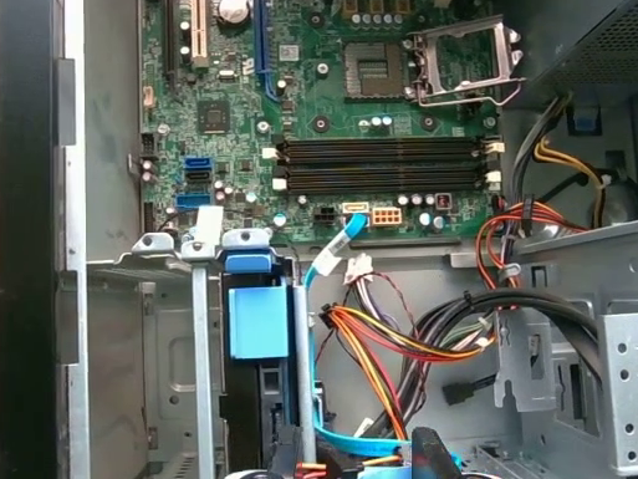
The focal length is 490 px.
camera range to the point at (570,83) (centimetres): 32.6
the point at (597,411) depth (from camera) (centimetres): 31.5
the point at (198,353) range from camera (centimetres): 18.4
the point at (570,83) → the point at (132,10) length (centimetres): 29.6
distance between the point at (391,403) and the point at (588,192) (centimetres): 22.4
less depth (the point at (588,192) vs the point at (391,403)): point at (391,403)
